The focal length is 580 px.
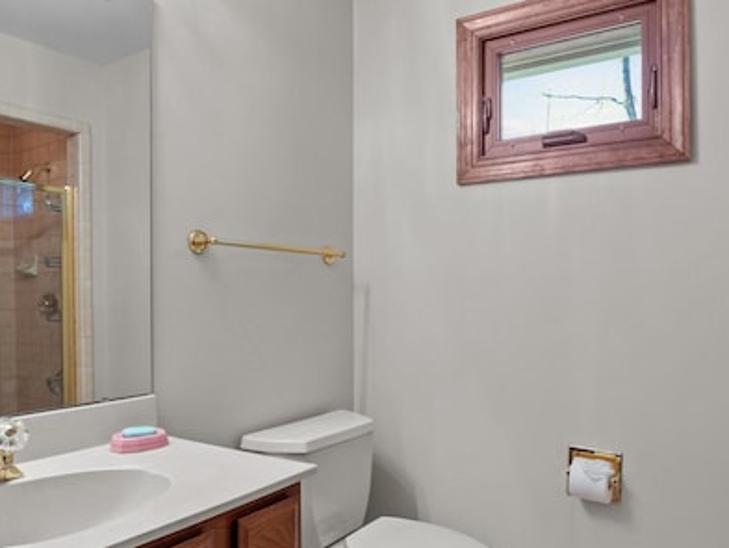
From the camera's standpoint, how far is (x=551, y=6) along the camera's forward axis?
1876 mm

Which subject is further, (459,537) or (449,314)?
(449,314)

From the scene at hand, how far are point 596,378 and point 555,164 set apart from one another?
2.23ft

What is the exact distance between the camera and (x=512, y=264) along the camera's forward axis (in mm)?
1923

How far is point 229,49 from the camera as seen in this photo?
175cm

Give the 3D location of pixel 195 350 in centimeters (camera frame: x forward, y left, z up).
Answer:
(161, 47, -22)

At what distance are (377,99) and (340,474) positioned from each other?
4.48ft

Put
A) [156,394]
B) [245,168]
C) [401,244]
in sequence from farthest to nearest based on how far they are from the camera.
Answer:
[401,244], [245,168], [156,394]

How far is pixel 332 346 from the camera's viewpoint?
6.98 ft

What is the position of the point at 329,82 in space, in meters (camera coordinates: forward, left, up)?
(2.15, 0.13, 0.69)

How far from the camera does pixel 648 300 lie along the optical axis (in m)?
1.70

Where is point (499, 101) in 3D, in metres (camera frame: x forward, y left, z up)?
(2.01, -0.46, 0.59)

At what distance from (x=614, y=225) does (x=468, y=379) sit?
2.26ft

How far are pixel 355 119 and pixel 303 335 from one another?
34.3 inches

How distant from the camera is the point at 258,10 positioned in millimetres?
1857

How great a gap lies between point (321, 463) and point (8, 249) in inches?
39.3

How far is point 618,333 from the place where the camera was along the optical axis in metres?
1.74

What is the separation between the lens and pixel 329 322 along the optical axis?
2114 millimetres

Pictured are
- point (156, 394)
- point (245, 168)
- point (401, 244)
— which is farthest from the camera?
point (401, 244)

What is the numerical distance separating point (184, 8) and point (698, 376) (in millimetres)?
1760

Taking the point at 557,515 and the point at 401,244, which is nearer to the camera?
the point at 557,515

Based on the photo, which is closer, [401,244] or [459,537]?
[459,537]

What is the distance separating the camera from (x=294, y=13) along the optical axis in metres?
2.00
